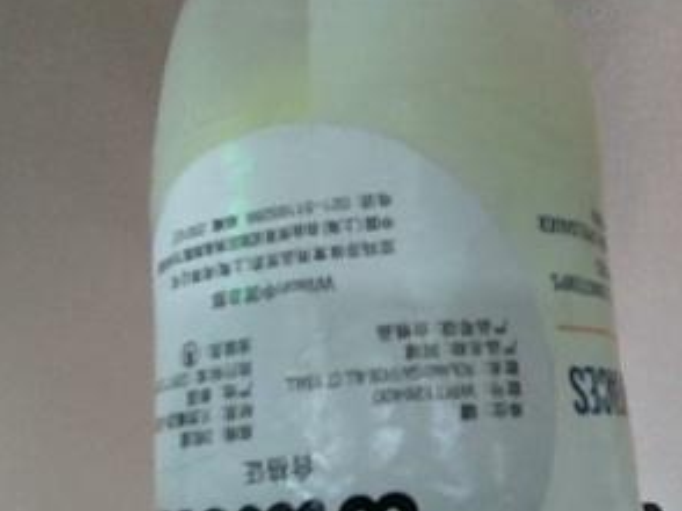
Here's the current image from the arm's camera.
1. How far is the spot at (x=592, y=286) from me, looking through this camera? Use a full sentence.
The spot at (x=592, y=286) lies at roughly 0.124 m from the camera.
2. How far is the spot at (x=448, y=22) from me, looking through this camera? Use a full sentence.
The spot at (x=448, y=22) lies at roughly 0.120 m from the camera.
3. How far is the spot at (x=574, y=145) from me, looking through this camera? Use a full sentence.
The spot at (x=574, y=145) lies at roughly 0.128 m from the camera.
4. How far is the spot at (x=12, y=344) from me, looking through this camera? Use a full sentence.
The spot at (x=12, y=344) lies at roughly 0.321 m from the camera.
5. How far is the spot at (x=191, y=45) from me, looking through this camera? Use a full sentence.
The spot at (x=191, y=45) lies at roughly 0.133 m from the camera.
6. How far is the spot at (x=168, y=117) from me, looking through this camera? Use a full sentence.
The spot at (x=168, y=117) lies at roughly 0.134 m from the camera.
